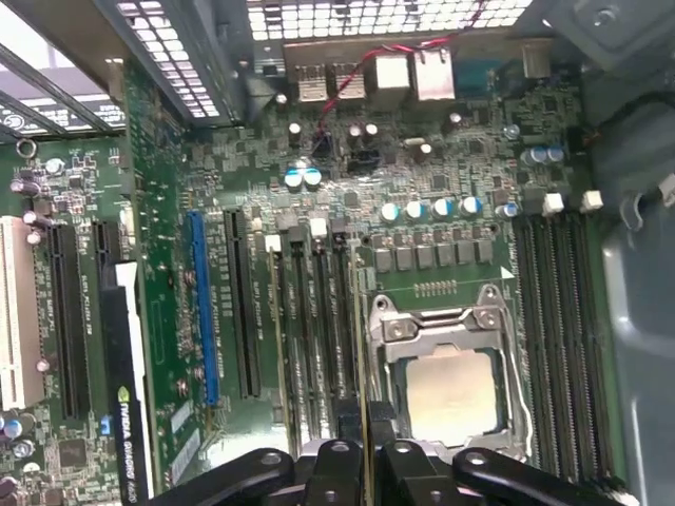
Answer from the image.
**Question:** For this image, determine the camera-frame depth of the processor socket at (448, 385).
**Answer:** 8.0 inches

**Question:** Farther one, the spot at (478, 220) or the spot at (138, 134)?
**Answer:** The spot at (478, 220)

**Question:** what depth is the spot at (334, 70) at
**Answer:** 7.6 inches

